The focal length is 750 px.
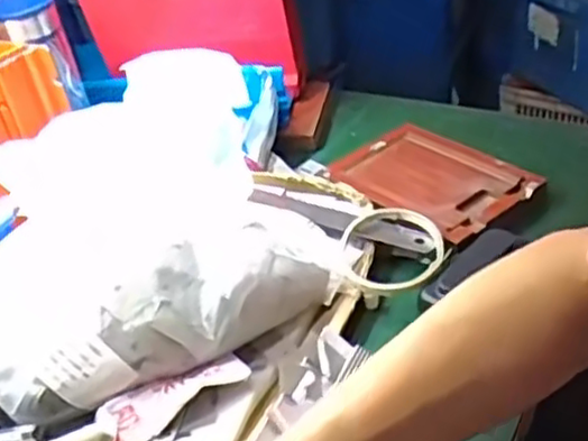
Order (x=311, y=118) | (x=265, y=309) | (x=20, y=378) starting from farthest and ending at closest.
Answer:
(x=311, y=118)
(x=265, y=309)
(x=20, y=378)

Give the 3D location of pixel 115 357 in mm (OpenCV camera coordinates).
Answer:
(-108, 84, 477)

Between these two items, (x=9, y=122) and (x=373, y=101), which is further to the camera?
(x=373, y=101)

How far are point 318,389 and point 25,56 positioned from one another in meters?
0.345

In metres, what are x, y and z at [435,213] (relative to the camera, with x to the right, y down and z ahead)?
(0.121, -0.006, 0.633)

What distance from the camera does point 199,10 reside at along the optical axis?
2.639 ft

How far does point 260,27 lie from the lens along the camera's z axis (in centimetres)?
77.9

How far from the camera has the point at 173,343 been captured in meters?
0.490

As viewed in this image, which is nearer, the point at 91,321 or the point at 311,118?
the point at 91,321

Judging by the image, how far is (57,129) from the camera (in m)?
0.629

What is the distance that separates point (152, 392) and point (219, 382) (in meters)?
0.042

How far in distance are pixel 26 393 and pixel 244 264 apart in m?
0.156

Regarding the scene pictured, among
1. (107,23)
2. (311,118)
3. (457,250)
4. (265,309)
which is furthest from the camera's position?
(107,23)

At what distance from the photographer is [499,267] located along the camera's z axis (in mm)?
386

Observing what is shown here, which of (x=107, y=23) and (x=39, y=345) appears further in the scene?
(x=107, y=23)

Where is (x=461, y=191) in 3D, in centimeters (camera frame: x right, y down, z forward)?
(14.8, -2.6, 65.2)

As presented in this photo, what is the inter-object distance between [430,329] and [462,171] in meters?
0.342

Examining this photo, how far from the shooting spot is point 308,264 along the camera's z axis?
0.551 metres

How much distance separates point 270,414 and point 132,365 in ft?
0.299

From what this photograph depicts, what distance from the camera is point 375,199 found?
0.661 m

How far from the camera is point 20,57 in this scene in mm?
607

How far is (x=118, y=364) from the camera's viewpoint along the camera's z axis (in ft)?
1.562

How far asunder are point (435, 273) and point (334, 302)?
0.079 metres
